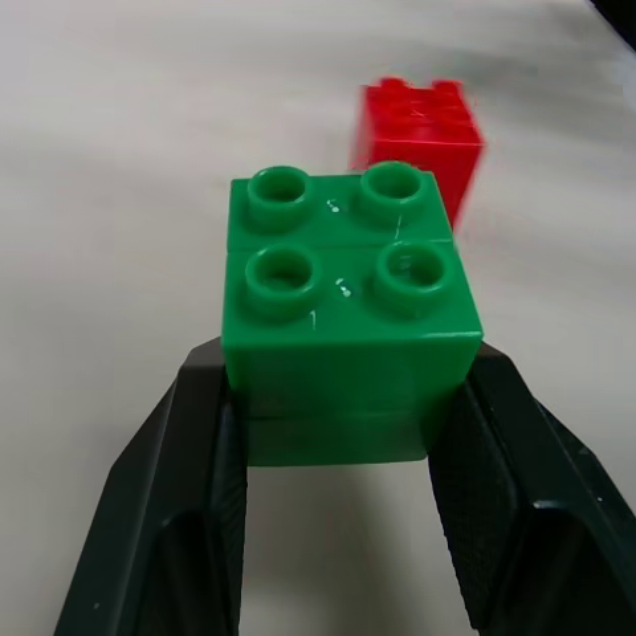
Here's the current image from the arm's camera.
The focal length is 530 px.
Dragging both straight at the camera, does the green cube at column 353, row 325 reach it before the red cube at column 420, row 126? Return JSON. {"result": "yes"}
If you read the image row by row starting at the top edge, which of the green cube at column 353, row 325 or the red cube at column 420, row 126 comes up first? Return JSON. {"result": "the red cube"}
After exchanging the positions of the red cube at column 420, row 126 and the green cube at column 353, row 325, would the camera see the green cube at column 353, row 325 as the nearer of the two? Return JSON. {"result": "no"}
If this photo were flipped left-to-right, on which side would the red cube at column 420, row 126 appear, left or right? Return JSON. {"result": "left"}
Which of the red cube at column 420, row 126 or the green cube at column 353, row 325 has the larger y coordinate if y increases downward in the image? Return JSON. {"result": "the green cube"}
